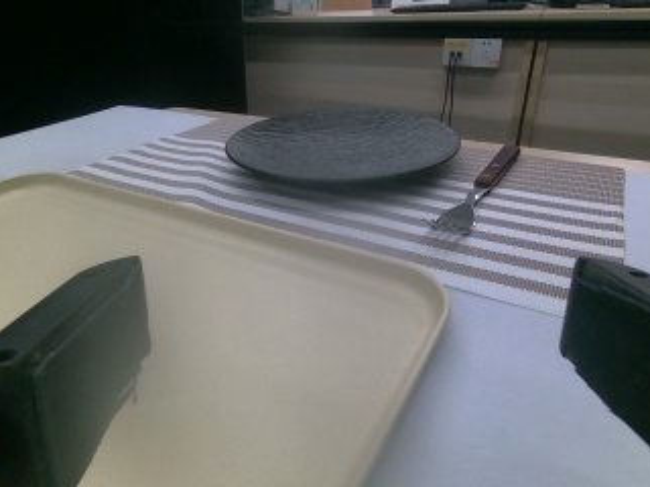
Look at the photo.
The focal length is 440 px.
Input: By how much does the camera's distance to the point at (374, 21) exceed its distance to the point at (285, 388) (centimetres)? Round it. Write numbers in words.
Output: one hundred twenty-four centimetres
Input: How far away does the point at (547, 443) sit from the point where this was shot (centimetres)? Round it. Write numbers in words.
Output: fifteen centimetres
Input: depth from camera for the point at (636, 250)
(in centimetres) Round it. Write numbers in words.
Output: twenty-six centimetres
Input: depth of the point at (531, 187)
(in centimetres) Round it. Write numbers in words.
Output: thirty-four centimetres
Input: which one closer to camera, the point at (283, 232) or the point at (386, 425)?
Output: the point at (386, 425)
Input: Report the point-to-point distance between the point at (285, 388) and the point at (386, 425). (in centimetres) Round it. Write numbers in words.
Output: four centimetres
